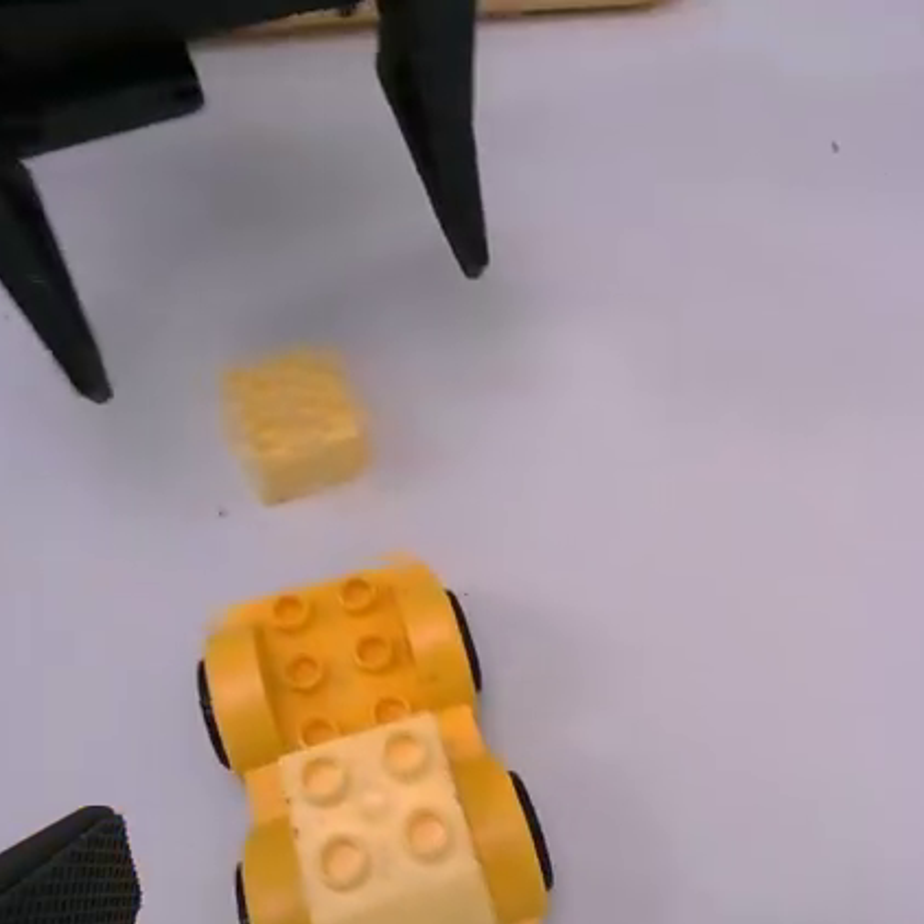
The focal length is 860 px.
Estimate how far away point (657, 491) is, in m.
0.254
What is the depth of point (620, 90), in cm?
36.9
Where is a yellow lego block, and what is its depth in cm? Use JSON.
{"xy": [298, 432], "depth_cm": 23.2}
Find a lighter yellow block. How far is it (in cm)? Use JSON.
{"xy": [390, 870], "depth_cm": 15.9}
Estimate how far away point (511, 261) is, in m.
0.306
